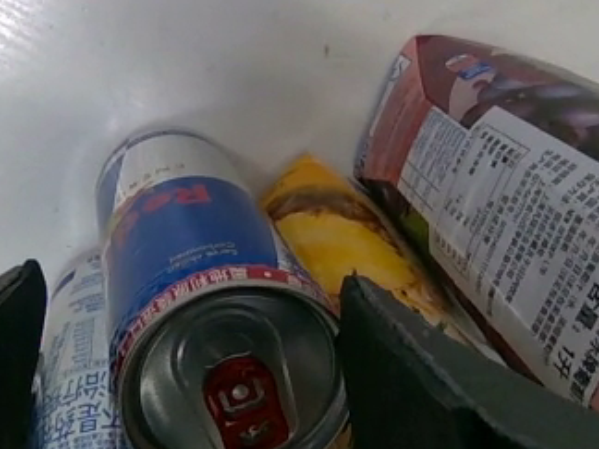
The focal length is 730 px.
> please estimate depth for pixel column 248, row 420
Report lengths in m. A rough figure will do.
0.15 m
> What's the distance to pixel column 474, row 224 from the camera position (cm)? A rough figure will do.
20 cm
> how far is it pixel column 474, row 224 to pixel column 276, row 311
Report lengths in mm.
74 mm
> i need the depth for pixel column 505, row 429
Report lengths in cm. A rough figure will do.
7 cm
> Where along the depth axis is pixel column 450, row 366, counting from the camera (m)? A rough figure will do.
0.10 m
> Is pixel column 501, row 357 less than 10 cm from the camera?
no
